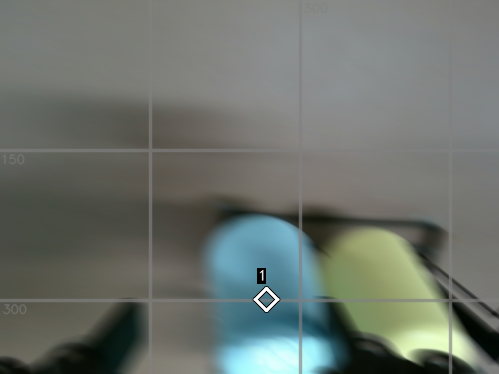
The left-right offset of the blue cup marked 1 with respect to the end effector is 0.7 in to the right.
